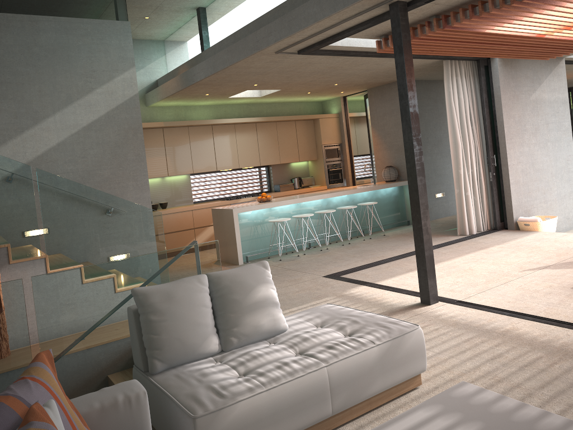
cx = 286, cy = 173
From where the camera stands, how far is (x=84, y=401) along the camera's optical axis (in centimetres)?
217

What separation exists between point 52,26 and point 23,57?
0.57 metres

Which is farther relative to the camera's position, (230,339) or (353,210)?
(353,210)

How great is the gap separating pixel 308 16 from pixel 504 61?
15.3 ft

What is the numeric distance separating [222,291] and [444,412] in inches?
58.0

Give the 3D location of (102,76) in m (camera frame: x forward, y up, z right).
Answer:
(6.82, 1.34, -2.54)

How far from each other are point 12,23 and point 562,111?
30.3ft

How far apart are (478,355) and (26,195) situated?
445 cm

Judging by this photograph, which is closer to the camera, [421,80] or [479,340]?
[479,340]

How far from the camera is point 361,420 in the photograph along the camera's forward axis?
2853mm

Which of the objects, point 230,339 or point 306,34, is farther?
point 306,34

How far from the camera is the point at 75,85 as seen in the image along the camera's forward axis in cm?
662

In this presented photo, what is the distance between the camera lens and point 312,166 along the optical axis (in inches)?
467

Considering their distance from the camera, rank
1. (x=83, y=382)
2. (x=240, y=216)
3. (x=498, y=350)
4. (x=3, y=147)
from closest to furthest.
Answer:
1. (x=83, y=382)
2. (x=498, y=350)
3. (x=3, y=147)
4. (x=240, y=216)

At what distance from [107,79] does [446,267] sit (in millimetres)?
5193

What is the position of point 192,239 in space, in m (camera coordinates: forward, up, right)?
(9.60, -1.29, -1.82)

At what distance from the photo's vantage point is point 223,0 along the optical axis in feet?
25.7

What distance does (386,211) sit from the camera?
9.92m

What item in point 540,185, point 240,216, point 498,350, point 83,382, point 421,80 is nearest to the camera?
point 83,382

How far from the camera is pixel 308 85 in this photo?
946 centimetres

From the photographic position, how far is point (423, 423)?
2.29 meters

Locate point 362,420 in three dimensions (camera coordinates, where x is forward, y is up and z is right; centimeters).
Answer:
(285, -142, 44)

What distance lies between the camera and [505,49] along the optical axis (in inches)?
276
